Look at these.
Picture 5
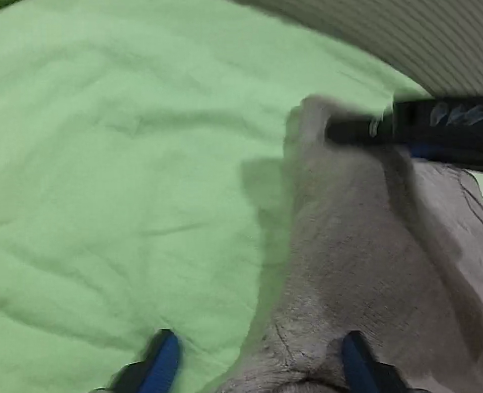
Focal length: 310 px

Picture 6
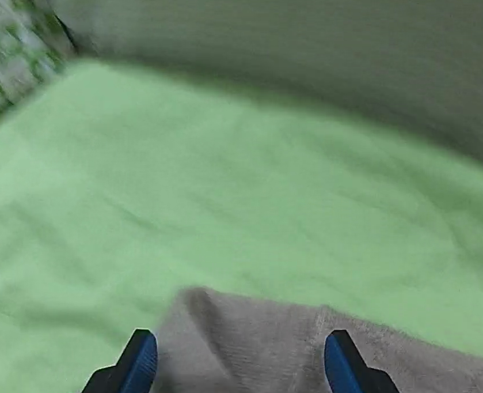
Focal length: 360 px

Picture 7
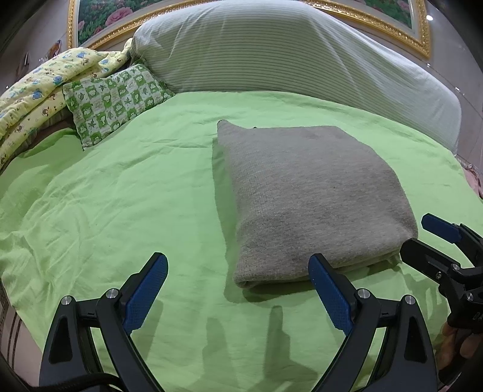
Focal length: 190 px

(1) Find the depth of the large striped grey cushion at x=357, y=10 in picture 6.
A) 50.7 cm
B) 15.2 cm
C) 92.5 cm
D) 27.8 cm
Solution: B)
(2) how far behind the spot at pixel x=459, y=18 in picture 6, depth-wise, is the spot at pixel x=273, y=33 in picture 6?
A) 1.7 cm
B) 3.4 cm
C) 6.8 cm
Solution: C)
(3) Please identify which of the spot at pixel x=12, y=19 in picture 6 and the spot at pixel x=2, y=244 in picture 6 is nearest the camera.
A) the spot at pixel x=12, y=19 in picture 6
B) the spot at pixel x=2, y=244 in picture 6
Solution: B)
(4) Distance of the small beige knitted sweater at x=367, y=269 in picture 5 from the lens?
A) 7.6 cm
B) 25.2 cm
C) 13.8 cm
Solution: C)
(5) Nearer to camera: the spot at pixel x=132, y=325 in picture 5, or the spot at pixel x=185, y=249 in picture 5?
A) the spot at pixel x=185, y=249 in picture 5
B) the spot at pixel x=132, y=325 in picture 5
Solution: B)
